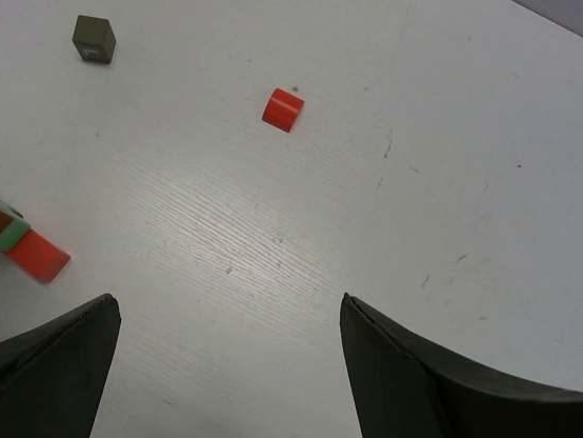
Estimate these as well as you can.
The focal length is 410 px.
Input: Swiping on a touchscreen showing this image from the dark grey cube seen at column 94, row 39 straight over to the loose red cube seen at column 283, row 108, would the swipe go right or left?
Output: right
Input: Is a right pan the correct fix for the dark grey cube seen at column 94, row 39 being off-centre?
Output: no
